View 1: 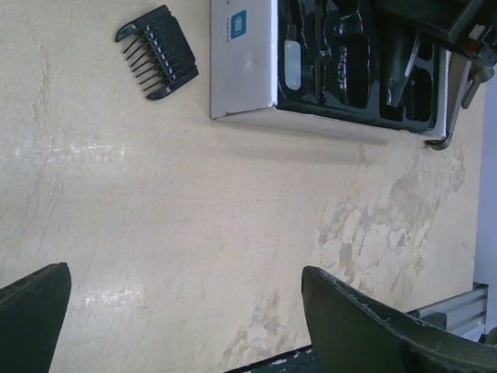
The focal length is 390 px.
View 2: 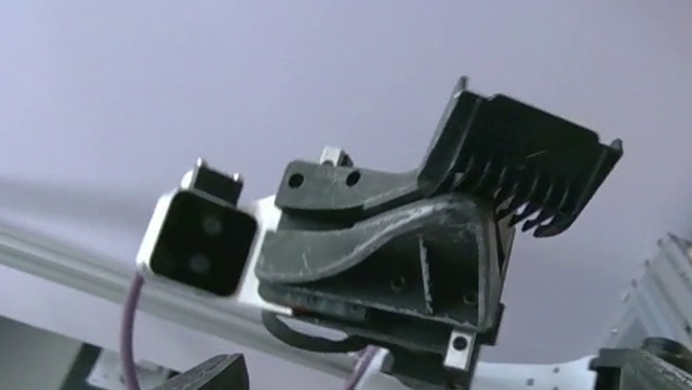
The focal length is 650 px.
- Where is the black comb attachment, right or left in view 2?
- Right.
